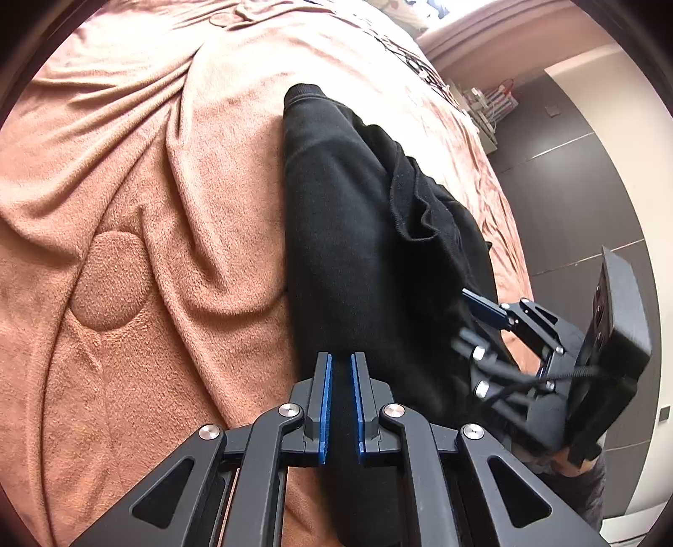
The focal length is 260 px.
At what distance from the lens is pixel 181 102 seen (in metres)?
0.133

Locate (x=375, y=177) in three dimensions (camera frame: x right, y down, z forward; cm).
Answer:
(2.5, -7.8, 16.3)

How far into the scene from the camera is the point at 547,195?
1.082 meters

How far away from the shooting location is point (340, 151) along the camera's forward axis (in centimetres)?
15.8

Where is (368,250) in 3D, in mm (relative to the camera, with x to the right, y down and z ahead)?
(17, -24, 146)

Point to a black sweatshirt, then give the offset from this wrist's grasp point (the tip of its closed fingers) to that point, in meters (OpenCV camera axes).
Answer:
[358,211], offset (0.012, -0.084, 0.021)

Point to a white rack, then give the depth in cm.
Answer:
[492,110], 113.4 cm

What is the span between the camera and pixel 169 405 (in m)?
0.107

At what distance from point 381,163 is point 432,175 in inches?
8.09

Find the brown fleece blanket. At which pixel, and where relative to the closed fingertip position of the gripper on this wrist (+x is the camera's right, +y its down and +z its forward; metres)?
(126, 211), offset (-0.124, -0.082, -0.023)

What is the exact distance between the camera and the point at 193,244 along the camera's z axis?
133 millimetres

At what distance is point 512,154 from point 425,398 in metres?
1.800

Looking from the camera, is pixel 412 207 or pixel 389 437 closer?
pixel 389 437

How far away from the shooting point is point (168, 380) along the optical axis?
0.364ft

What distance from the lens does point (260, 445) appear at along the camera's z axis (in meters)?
0.060

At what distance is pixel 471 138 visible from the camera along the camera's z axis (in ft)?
1.666

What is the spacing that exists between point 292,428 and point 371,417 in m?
0.025

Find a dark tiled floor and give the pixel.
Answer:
(568, 189)

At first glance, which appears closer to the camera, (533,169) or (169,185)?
(169,185)

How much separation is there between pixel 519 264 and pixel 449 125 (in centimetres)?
40.3

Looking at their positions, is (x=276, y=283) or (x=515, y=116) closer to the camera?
(x=276, y=283)
